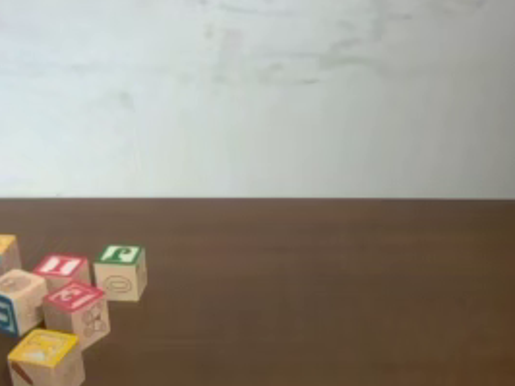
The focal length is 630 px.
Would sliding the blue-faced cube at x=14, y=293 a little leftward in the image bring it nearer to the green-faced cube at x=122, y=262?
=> No
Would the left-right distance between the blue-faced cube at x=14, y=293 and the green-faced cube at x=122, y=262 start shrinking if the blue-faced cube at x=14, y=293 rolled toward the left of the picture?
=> No
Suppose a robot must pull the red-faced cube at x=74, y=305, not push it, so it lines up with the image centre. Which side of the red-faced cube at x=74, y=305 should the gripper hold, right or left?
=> Right
